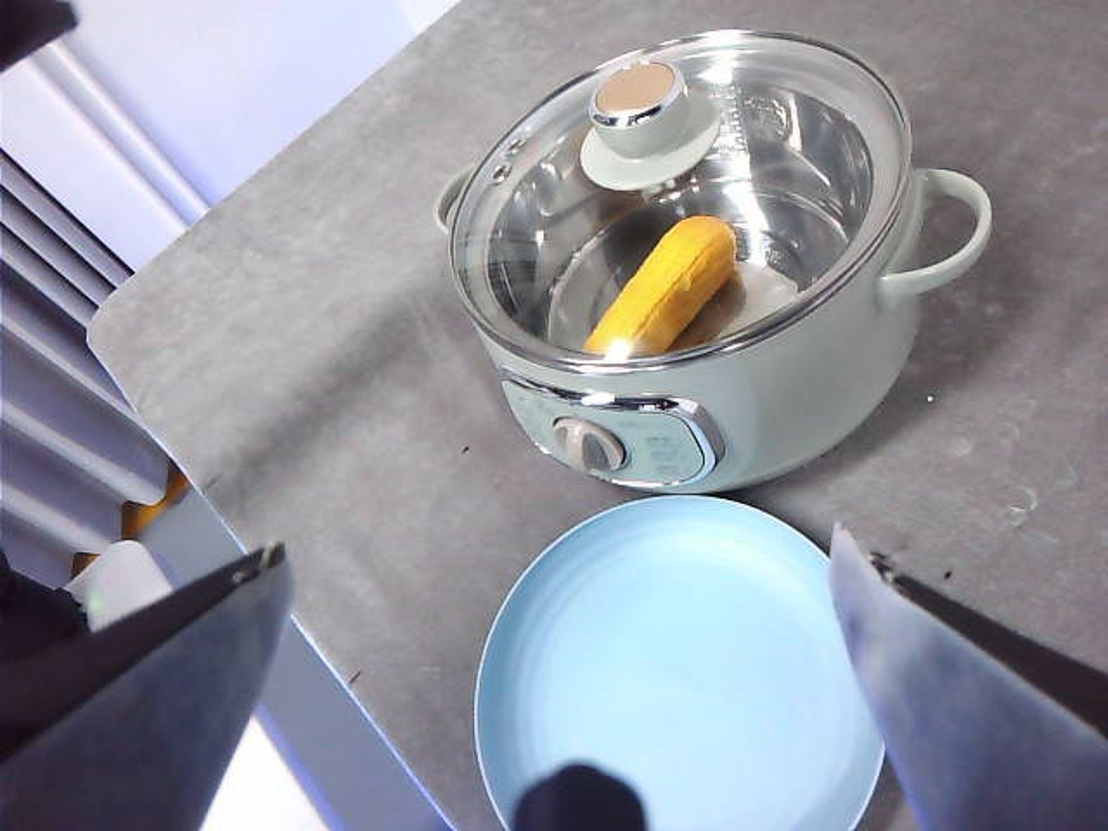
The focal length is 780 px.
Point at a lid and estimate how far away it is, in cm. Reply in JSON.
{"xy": [771, 134], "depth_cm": 45.6}
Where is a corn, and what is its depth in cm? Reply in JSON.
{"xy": [689, 264], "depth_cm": 43.9}
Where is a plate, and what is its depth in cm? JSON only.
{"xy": [667, 653], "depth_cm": 9.2}
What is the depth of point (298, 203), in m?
0.775
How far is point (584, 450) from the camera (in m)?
0.398
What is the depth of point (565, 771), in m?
0.388
